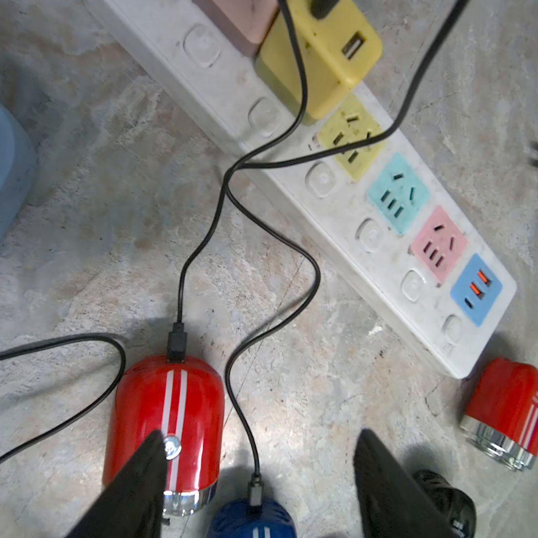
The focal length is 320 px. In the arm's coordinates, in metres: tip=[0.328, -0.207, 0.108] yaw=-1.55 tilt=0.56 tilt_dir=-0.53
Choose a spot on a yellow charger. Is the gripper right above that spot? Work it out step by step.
Yellow charger: at (320, 48)
Going straight down, the gripper lands at: (209, 349)
Gap right in the picture: about 0.032 m
Gap up in the picture: about 0.125 m
Picture right, in the arm's axes = (cos(yaw), sin(yaw)) = (cos(-1.55), sin(-1.55)) = (0.021, -1.000)
Picture up, in the arm's axes = (-sin(yaw), cos(yaw)) = (1.000, 0.021)
Move = gap right * picture right + gap up * picture up = 0.032 * (0.021, -1.000) + 0.125 * (1.000, 0.021) = (0.126, -0.029) m
Target = tip + move = (0.328, -0.207) + (0.126, -0.029) = (0.454, -0.236) m
Length of the move = sqrt(0.126^2 + (-0.029)^2) = 0.129 m
Lined up (within 0.02 m)? 0.129 >= 0.02, so no
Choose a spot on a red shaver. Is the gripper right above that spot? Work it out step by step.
Red shaver: at (168, 402)
Going straight down, the gripper lands at: (209, 349)
Gap right in the picture: about -0.024 m
Gap up in the picture: about -0.012 m
Picture right, in the arm's axes = (cos(yaw), sin(yaw)) = (cos(-1.55), sin(-1.55)) = (0.021, -1.000)
Picture up, in the arm's axes = (-sin(yaw), cos(yaw)) = (1.000, 0.021)
Move = gap right * picture right + gap up * picture up = -0.024 * (0.021, -1.000) + (-0.012) * (1.000, 0.021) = (-0.013, 0.024) m
Target = tip + move = (0.328, -0.207) + (-0.013, 0.024) = (0.315, -0.183) m
Length of the move = sqrt((-0.013)^2 + 0.024^2) = 0.027 m
Lined up (within 0.02 m)? 0.027 >= 0.02, so no
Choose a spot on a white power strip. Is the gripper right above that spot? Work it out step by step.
White power strip: at (204, 77)
Going straight down, the gripper lands at: (209, 349)
Gap right in the picture: about -0.006 m
Gap up in the picture: about 0.131 m
Picture right, in the arm's axes = (cos(yaw), sin(yaw)) = (cos(-1.55), sin(-1.55)) = (0.021, -1.000)
Picture up, in the arm's axes = (-sin(yaw), cos(yaw)) = (1.000, 0.021)
Move = gap right * picture right + gap up * picture up = -0.006 * (0.021, -1.000) + 0.131 * (1.000, 0.021) = (0.131, 0.009) m
Target = tip + move = (0.328, -0.207) + (0.131, 0.009) = (0.459, -0.198) m
Length of the move = sqrt(0.131^2 + 0.009^2) = 0.131 m
Lined up (within 0.02 m)? 0.131 >= 0.02, so no
